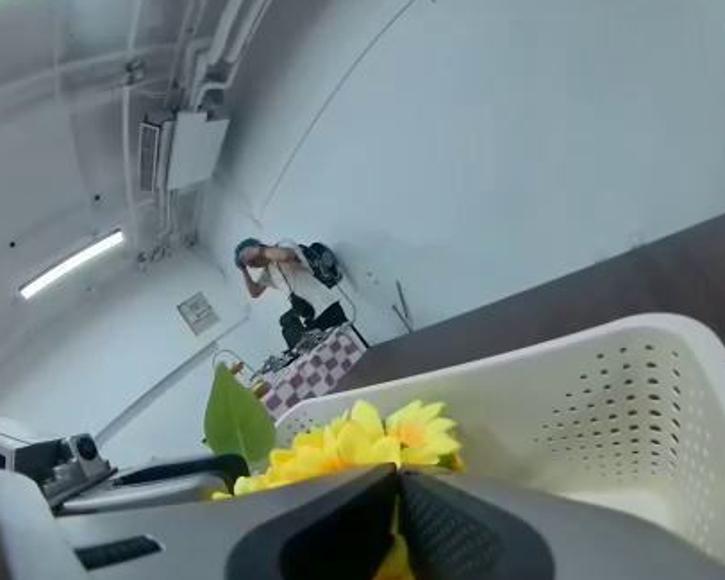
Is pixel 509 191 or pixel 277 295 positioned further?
pixel 277 295

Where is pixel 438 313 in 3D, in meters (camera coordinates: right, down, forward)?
(0.592, 0.175, 2.043)

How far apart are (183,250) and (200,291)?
728 mm

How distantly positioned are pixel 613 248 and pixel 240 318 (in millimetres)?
4590

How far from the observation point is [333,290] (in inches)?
85.18

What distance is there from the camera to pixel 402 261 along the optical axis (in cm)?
201.3

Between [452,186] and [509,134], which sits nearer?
[509,134]

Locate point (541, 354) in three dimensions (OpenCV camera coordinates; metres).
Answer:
(0.088, 0.030, 0.112)

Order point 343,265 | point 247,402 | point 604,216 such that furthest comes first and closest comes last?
point 343,265, point 604,216, point 247,402

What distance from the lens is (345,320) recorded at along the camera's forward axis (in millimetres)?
2080

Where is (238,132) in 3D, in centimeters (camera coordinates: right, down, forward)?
(-122.2, -154.3, 243.2)

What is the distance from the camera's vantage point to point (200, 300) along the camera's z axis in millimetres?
3929

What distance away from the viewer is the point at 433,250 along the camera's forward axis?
181.2 centimetres

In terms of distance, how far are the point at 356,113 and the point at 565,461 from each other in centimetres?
201.1

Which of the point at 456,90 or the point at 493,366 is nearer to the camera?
the point at 493,366

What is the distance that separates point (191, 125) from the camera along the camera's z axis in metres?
1.931

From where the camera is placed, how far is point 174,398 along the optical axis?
127.76 inches

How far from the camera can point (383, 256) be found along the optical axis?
83.19 inches

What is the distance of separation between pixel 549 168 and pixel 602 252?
0.533 metres

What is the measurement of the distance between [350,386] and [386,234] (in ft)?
4.914

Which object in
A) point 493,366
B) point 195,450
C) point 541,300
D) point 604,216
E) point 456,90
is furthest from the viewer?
point 195,450

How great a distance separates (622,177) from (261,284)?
2455 mm

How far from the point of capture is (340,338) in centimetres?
167.9
